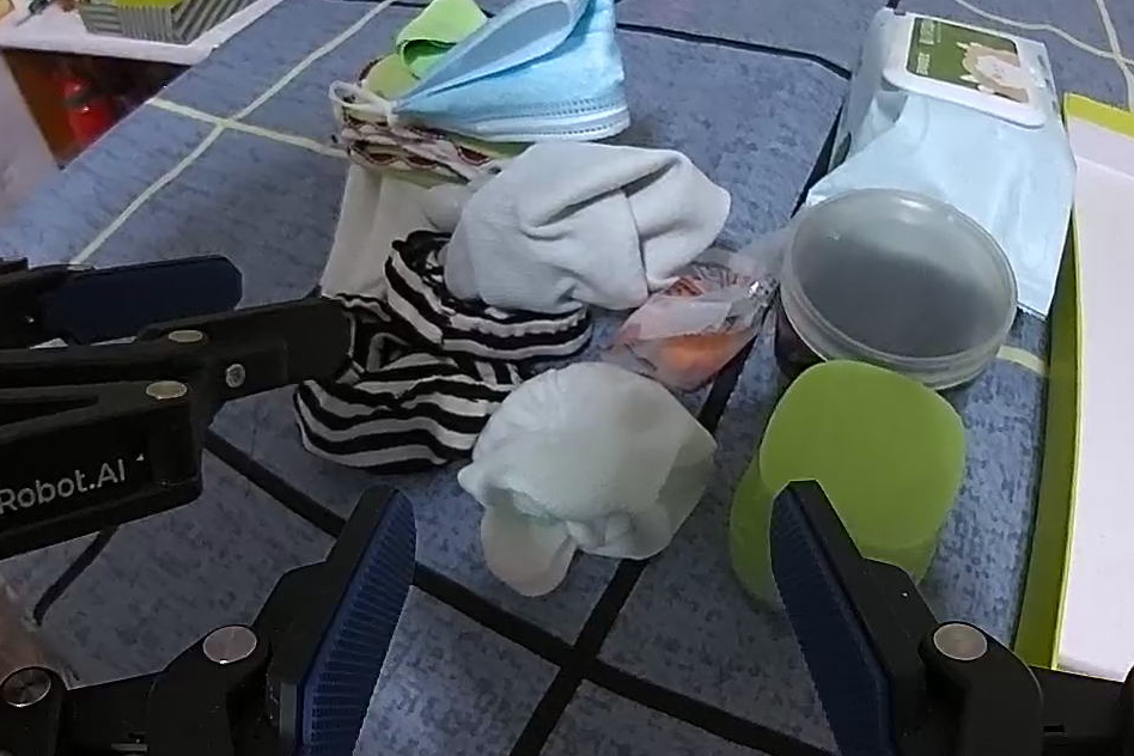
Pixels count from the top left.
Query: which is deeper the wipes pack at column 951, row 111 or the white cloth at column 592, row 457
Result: wipes pack
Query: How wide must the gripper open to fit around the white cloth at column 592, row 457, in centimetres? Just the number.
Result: 6.0
